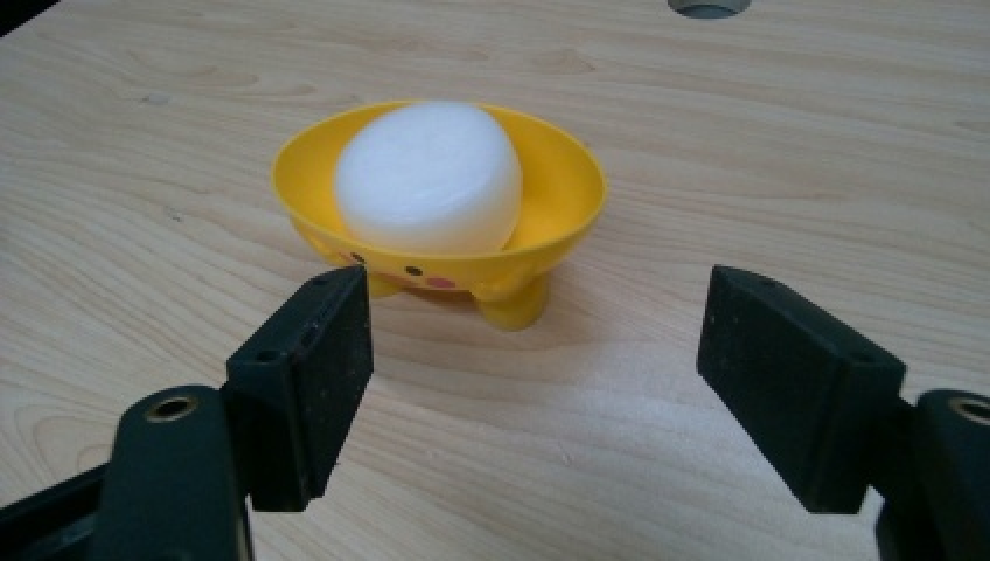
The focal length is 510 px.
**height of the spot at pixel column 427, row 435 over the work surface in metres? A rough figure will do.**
0.00 metres

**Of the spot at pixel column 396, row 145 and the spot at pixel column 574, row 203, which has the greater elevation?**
The spot at pixel column 396, row 145

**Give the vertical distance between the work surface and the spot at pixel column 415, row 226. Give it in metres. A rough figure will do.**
0.06 metres

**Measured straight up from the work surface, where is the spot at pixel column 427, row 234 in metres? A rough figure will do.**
0.06 metres

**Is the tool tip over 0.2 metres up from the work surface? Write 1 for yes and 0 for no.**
0

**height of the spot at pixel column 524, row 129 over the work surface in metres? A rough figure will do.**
0.05 metres

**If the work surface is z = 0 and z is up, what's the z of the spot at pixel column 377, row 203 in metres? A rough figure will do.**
0.06 metres

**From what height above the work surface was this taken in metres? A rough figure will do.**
0.18 metres

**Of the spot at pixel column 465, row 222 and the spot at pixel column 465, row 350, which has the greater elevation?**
The spot at pixel column 465, row 222

